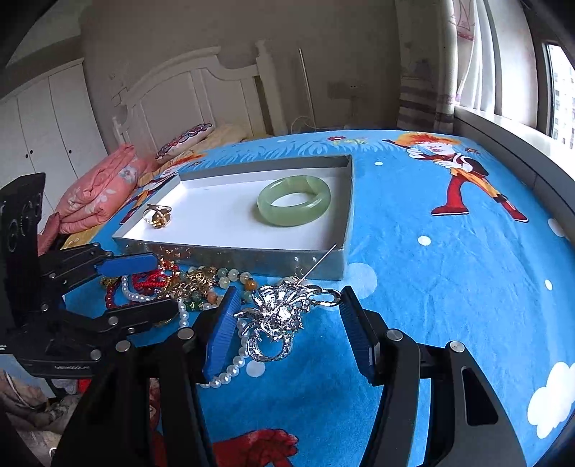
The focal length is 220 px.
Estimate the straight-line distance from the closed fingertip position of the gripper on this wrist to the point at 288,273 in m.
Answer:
0.037

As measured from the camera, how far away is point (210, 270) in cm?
18.1

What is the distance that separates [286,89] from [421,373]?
125.0cm

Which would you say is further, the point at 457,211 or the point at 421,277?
the point at 457,211

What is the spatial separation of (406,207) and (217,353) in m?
0.214

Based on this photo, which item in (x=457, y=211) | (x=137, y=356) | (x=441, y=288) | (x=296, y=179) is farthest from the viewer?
(x=296, y=179)

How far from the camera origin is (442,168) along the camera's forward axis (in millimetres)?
258

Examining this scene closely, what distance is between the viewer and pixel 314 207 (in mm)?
206

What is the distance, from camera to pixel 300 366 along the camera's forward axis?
0.379 ft

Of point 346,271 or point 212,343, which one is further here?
point 346,271

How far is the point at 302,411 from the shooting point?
94 millimetres

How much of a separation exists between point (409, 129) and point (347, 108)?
41.1 centimetres

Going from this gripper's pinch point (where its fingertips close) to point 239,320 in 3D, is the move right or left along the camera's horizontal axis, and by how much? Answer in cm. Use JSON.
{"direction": "left", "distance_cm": 2.8}

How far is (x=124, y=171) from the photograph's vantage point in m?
0.965

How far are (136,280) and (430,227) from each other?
0.298 m

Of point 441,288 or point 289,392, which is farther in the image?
point 441,288

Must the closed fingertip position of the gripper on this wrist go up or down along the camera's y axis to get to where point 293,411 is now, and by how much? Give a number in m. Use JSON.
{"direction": "down", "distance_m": 0.059}

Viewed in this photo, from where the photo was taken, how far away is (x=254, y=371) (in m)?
0.118

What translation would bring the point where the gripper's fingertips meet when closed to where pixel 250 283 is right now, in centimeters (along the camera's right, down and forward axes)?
(-3.1, -0.2, 3.5)

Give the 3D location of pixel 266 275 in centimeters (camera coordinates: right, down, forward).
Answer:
(-1.8, 3.0, 17.5)

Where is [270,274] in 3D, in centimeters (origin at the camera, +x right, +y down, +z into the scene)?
(-1.5, 2.9, 17.2)

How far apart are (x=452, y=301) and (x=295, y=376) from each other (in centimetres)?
11.7

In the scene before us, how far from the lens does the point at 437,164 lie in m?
0.269

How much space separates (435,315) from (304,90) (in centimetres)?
118.1

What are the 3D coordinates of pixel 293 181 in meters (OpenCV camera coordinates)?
(0.005, -0.066, 0.254)

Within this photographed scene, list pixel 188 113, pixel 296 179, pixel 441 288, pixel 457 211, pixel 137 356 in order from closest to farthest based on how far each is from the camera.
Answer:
pixel 137 356
pixel 441 288
pixel 457 211
pixel 296 179
pixel 188 113

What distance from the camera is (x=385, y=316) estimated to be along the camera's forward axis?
0.128 meters
